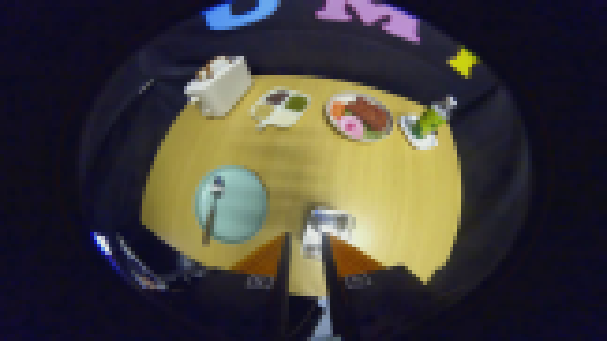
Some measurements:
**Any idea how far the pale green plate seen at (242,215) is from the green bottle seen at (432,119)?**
About 0.547 meters.

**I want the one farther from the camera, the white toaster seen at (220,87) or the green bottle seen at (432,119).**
The white toaster.

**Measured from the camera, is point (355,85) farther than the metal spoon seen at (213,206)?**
Yep.

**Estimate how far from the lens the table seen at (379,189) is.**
About 0.344 meters.

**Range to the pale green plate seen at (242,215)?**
About 0.330 meters.

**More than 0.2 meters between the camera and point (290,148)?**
Yep.

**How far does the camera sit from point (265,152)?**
About 0.388 meters.

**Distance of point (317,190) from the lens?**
About 0.351 meters.

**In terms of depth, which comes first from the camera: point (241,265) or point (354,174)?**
Point (241,265).

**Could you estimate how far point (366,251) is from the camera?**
About 0.299 meters.

